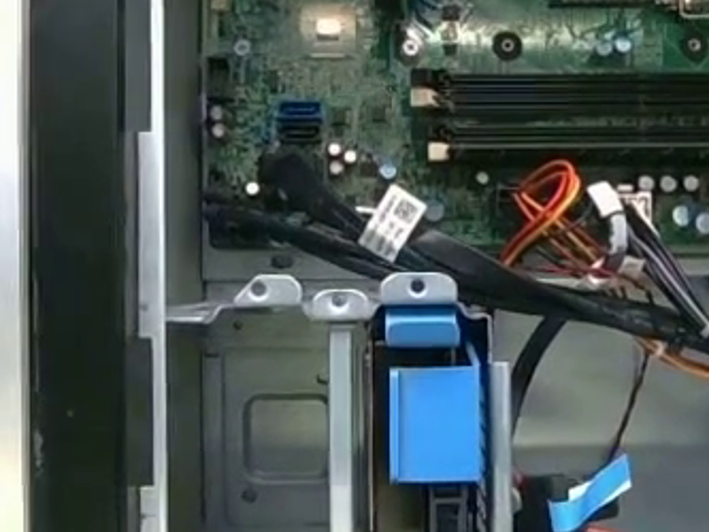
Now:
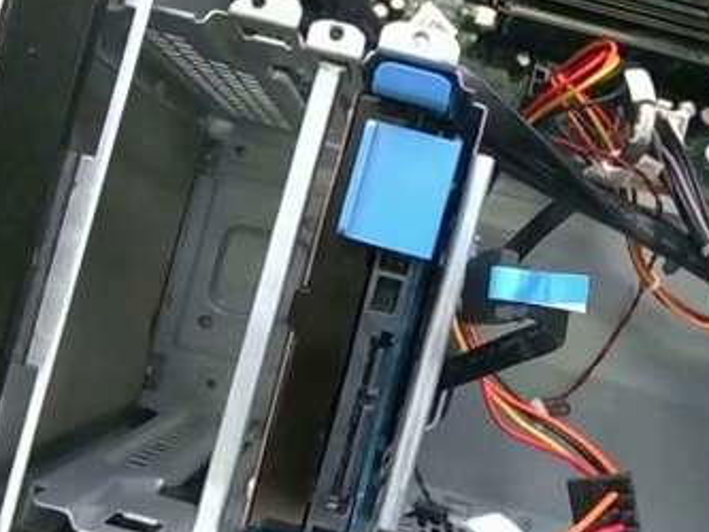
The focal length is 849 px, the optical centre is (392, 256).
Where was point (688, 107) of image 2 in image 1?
[647, 182]
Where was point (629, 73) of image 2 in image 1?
[591, 189]
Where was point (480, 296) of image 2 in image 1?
[543, 527]
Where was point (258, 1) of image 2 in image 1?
[258, 288]
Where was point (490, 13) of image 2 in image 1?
[441, 148]
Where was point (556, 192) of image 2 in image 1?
[550, 312]
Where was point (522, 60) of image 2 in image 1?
[481, 179]
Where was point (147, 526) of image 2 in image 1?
out of view
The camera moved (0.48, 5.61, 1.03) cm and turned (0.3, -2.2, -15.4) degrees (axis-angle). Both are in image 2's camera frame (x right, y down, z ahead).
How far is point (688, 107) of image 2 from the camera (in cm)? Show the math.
In image 1: (647, 182)
Lens distortion: small
With the camera's turn undone = (647, 182) rotated by (-0.3, 2.2, 15.4) degrees = (693, 261)
Parallax in y = 261 - 107 = 154 px
Pixels from centre = 261 - 256 = 5 px
Depth = (focal length * move down - pixels from centre * move ahead) / parallax = (849 * 5.61 - 5 * 1.03) / 154 = (4762.89 - 5.15) / 154 = 4757.74 / 154 = 30.9 cm
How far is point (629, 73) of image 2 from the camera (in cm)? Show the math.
In image 1: (591, 189)
Lens distortion: small
With the camera's turn undone = (591, 189) rotated by (-0.3, 2.2, 15.4) degrees = (635, 253)
Parallax in y = 253 - 73 = 180 px
Pixels from centre = 253 - 256 = -3 px
Depth = (focal length * move down - pixels from centre * move ahead) / parallax = (849 * 5.61 - (-3) * 1.03) / 180 = (4762.89 - (-3.09)) / 180 = 4765.98 / 180 = 26.5 cm
